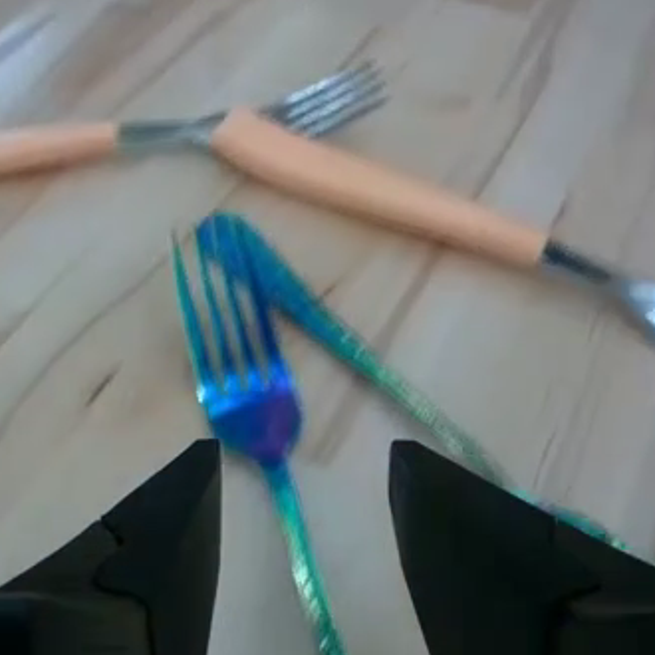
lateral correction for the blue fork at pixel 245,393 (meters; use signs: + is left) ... 0.011
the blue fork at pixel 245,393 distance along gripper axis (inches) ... 2.4
